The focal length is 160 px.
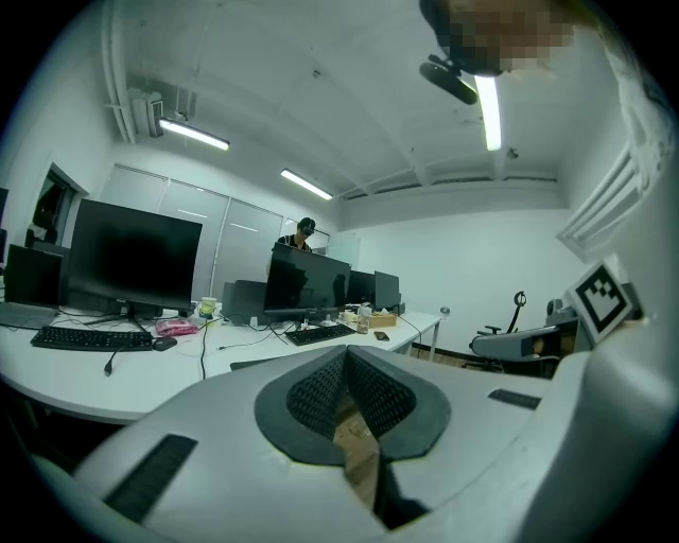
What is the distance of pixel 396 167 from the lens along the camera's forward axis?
115.90 inches

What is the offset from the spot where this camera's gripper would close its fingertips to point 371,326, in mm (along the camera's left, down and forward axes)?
(-203, 359, 1009)

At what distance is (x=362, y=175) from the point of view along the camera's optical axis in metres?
3.41

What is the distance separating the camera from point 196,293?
216.8 cm

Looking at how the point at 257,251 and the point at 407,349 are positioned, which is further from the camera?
the point at 257,251

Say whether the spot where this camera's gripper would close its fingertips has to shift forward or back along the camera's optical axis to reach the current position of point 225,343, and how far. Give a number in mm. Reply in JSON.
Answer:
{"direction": "forward", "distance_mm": 408}

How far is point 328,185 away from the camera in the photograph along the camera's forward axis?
3.94 metres

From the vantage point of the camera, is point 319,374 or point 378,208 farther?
point 378,208

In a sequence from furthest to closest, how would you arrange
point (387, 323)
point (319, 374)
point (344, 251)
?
point (344, 251) > point (387, 323) > point (319, 374)

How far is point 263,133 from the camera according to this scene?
227.8 cm

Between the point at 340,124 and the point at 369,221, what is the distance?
227.5cm

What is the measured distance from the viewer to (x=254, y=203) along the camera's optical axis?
9.245 feet

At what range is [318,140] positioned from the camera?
8.221ft

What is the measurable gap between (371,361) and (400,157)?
3599 millimetres

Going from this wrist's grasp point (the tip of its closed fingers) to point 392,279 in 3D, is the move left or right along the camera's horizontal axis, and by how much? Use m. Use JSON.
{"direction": "right", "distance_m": 0.551}

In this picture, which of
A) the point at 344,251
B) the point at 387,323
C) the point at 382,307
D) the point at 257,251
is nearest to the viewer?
the point at 387,323

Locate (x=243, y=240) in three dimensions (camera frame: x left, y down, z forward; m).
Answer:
(1.895, -0.564, 2.738)

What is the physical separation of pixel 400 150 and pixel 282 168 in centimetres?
251.1

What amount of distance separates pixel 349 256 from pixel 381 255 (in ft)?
2.78

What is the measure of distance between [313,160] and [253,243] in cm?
218.4

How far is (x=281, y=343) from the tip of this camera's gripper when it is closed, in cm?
67.0

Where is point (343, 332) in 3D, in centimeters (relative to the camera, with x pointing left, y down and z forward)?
(-0.2, 36.8, 89.8)

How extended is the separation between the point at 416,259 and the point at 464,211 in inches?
52.00

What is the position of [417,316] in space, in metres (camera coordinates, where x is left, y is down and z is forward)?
(-0.873, 0.551, 1.737)

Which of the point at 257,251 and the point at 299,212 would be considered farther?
the point at 299,212

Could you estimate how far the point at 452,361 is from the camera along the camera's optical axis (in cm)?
203.1

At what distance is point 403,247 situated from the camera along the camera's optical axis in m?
3.18
